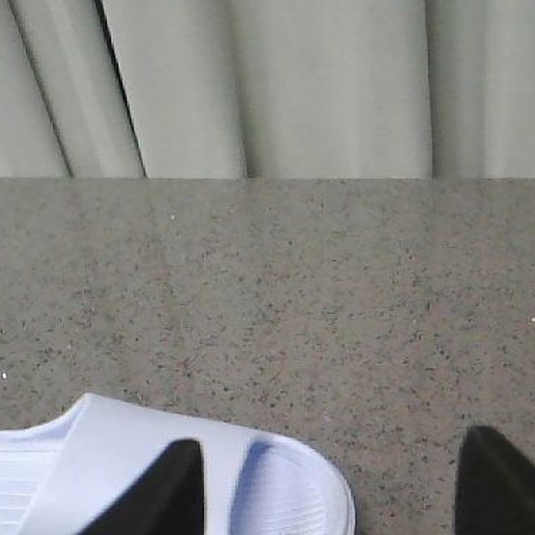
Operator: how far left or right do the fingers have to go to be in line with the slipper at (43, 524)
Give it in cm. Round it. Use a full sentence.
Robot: The sideways correction needed to align the end effector with the slipper at (43, 524) is 11 centimeters left.
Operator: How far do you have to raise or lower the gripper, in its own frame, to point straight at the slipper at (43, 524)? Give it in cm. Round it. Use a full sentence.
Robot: The up/down move of the end effector in its own frame that lines it up with the slipper at (43, 524) is 10 centimeters down.
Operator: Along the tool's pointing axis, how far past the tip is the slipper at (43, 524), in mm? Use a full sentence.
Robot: Only counting the approach direction, the slipper at (43, 524) is forward of the fingertip plane by 120 millimeters.
